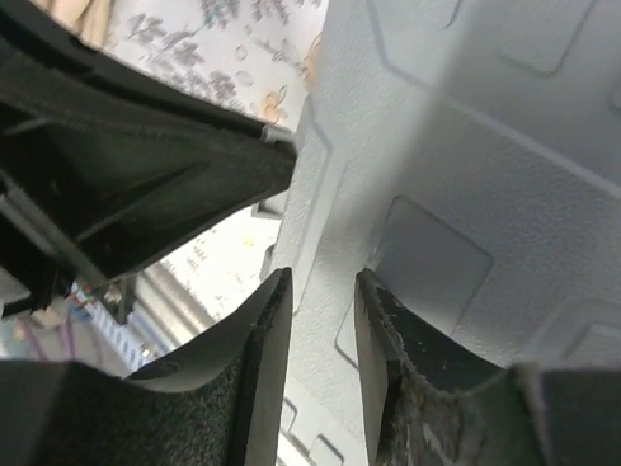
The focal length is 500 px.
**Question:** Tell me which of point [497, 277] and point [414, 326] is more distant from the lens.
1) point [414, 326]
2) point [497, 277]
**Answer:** 2)

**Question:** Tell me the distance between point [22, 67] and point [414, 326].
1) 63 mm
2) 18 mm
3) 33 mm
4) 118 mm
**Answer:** 4)

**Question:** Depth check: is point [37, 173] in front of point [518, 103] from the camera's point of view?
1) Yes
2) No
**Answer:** 2)

